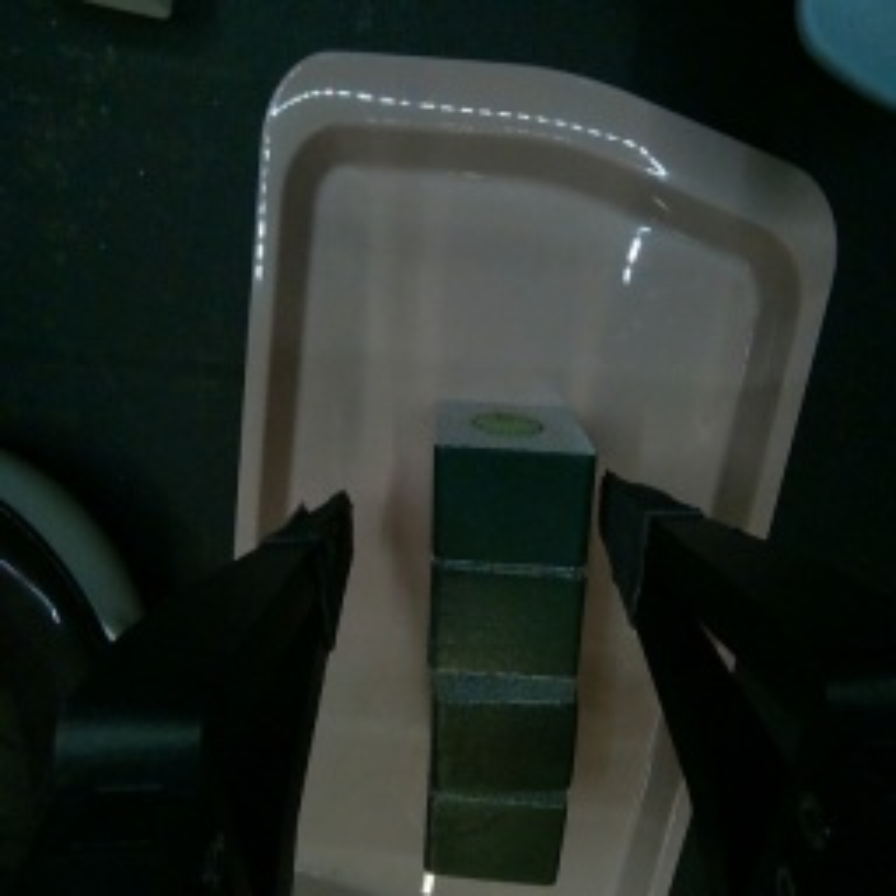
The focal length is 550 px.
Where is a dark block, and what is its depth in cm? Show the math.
Position in the image: (484, 621)
Edge pixels: (433, 617), (580, 624)
Size in the image = √((580 − 433)² + (624 − 617)²) = 147 px
Physical size ≈ 3.2 cm
Distance from the camera = focal length × physical size ÷ size in the image = 550 × 3.2 ÷ 147 = 12.0 cm
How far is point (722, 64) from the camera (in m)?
0.134
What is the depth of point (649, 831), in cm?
17.7
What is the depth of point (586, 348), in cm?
15.2
